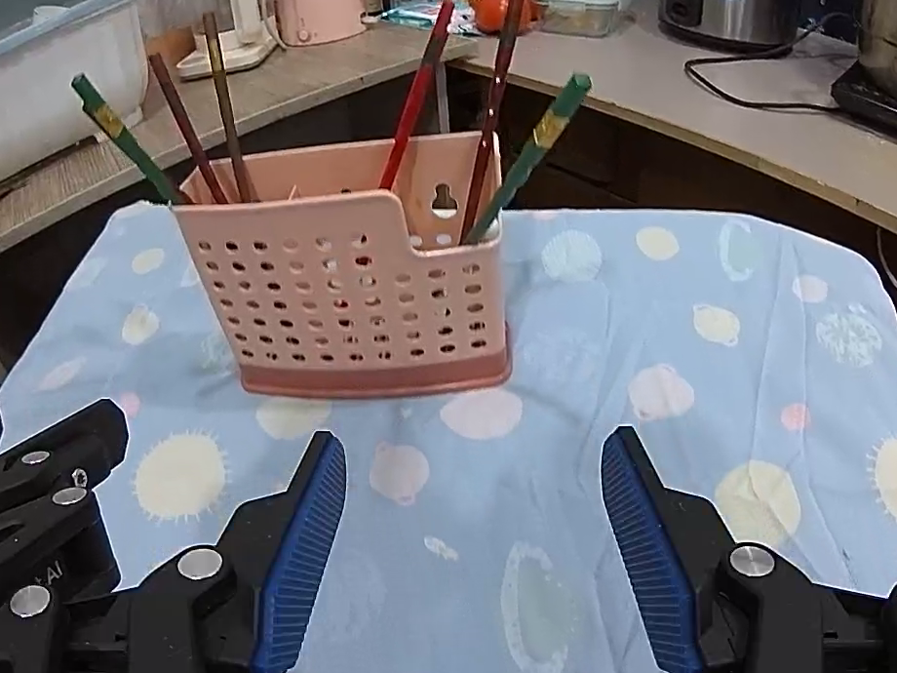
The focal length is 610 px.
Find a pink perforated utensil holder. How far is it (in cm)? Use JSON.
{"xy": [340, 286], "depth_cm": 33.4}
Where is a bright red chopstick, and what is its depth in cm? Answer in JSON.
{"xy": [410, 105], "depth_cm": 32.9}
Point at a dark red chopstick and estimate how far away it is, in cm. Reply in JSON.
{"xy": [508, 48], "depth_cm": 32.1}
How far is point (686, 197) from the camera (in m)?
0.770
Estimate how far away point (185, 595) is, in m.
0.067
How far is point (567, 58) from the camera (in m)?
0.826
